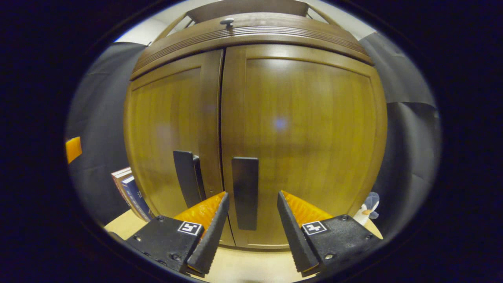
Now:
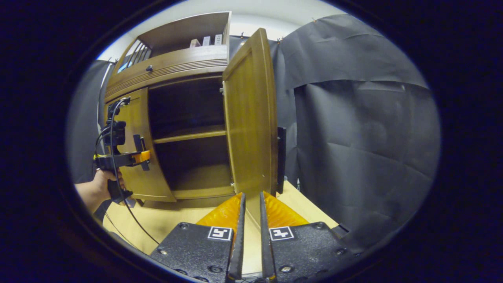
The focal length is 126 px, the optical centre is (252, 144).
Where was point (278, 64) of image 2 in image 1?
hidden
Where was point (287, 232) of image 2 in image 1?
on the gripper
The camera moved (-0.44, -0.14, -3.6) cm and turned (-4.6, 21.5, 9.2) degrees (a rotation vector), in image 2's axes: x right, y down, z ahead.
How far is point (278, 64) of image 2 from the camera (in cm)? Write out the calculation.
Match in image 1: hidden, so can't triangulate
Depth ≈ 101.0 cm
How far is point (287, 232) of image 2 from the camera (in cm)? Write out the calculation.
Match in image 1: it moves with the camera, so can't triangulate
Depth ≈ 5.7 cm
